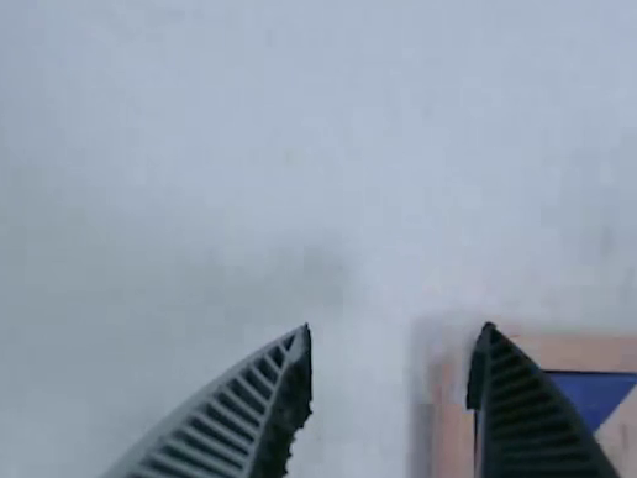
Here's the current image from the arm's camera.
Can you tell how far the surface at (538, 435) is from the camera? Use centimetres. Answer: 9.4cm
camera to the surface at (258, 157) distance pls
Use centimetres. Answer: 17.7cm
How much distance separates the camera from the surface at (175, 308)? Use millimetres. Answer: 172mm
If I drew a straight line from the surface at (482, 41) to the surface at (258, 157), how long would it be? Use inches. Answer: 3.2in
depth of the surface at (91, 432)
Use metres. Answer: 0.168m
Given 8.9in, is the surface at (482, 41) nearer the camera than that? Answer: yes
